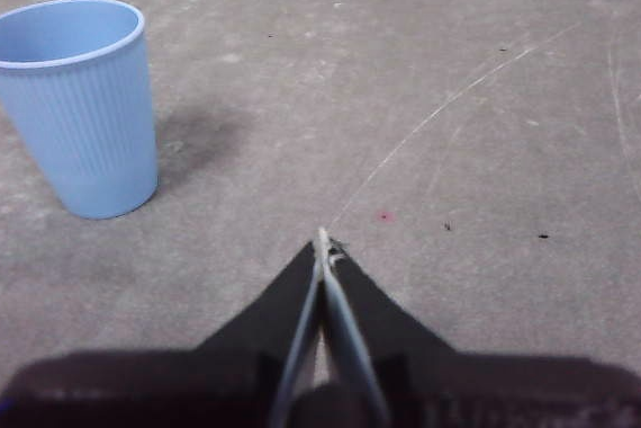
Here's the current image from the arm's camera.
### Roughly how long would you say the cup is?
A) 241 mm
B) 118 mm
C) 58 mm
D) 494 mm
B)

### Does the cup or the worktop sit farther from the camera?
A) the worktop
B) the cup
A)

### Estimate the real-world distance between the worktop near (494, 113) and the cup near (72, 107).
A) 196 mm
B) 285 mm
B)

